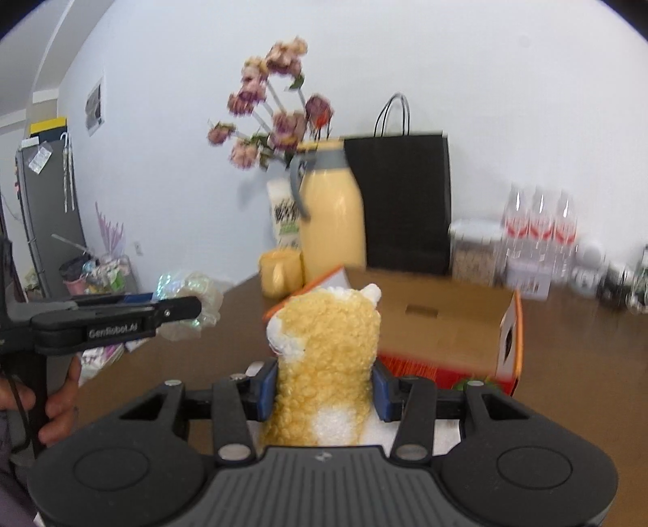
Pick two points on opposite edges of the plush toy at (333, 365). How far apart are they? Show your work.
Actual size: about 3.9 cm
Opposite edges: (278, 362), (371, 368)
Size in pixels = sqrt((371 - 278)^2 + (368 - 362)^2) = 93 px
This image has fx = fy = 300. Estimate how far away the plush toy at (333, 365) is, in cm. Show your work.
Depth = focal length * actual size / size in pixels = 300 * 3.9 / 93 = 12.6 cm
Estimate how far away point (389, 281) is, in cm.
52.1
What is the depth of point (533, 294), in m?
0.529
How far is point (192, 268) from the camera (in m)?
1.305
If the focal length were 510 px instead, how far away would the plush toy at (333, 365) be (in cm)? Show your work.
Depth = focal length * actual size / size in pixels = 510 * 3.9 / 93 = 21.4 cm
